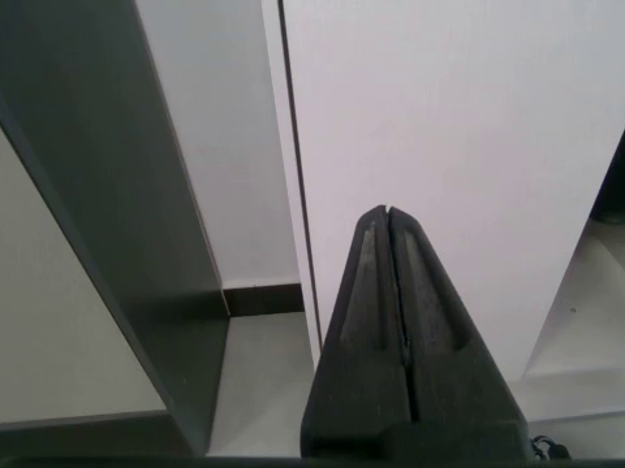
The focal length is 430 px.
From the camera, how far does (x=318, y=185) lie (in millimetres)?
306

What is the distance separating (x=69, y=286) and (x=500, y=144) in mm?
346

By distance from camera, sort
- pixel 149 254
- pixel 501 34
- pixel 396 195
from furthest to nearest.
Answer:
pixel 149 254 > pixel 396 195 > pixel 501 34

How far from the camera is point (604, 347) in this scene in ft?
1.564

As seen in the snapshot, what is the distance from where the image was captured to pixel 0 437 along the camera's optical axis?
498mm

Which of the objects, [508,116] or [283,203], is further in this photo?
[283,203]

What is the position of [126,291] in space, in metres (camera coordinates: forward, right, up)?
(0.392, -0.164, -0.052)

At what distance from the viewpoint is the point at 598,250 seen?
0.587m

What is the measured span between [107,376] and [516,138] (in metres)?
0.425

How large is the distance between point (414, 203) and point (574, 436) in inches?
17.83

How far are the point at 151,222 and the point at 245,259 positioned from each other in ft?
0.746

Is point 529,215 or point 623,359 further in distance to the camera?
point 623,359

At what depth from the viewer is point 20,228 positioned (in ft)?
1.049

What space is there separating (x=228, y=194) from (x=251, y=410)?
0.992ft

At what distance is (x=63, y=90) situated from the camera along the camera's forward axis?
32.0cm

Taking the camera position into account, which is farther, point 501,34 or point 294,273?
point 294,273

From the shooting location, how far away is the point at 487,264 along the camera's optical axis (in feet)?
1.141

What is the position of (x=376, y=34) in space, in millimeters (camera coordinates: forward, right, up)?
(234, 36, 111)

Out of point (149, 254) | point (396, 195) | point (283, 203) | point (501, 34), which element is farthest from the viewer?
point (283, 203)

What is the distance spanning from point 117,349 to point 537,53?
16.29 inches

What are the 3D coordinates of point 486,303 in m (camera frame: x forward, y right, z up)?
(0.379, 0.161, -0.065)

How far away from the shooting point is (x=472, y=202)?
30.8 cm

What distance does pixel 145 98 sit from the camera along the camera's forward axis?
0.461 m
